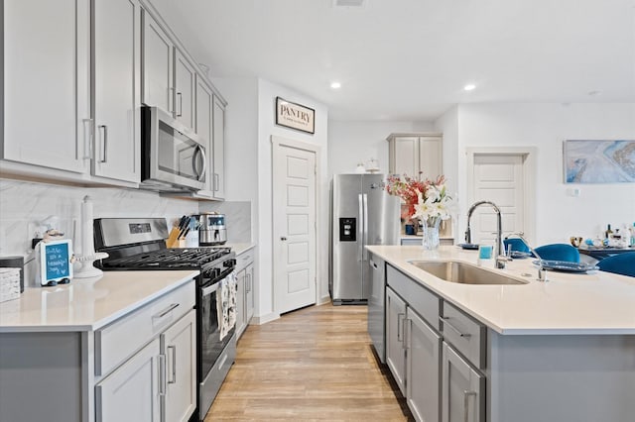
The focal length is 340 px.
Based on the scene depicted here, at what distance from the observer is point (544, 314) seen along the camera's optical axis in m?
1.09

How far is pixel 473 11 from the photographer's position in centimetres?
258

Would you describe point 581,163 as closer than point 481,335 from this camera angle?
No

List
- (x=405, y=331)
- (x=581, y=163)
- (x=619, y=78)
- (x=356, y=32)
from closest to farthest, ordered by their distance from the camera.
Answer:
1. (x=405, y=331)
2. (x=356, y=32)
3. (x=619, y=78)
4. (x=581, y=163)

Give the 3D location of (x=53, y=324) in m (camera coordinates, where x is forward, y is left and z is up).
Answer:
(1.00, 0.77, -0.33)

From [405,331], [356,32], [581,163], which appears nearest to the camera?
[405,331]

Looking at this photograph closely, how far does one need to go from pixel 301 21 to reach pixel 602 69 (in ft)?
11.1

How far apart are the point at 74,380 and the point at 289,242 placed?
322 centimetres

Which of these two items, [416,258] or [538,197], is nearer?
[416,258]

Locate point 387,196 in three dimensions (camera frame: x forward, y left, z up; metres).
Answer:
(4.69, -0.96, 0.20)

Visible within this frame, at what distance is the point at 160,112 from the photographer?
6.70ft

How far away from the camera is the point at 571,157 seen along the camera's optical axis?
477 centimetres

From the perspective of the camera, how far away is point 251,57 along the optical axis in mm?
3389

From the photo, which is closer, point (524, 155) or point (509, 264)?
point (509, 264)

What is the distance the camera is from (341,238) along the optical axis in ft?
15.5

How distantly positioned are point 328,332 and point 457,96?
3426 mm

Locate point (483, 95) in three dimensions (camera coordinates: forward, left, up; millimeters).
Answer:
(4496, -2184, 1519)

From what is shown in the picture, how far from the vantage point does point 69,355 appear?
1.02 metres

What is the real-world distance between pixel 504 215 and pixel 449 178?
3.01 feet

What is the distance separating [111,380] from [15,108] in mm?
940

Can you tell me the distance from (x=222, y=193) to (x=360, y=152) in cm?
274

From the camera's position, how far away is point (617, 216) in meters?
4.76

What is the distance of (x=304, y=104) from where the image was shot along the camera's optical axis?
448cm
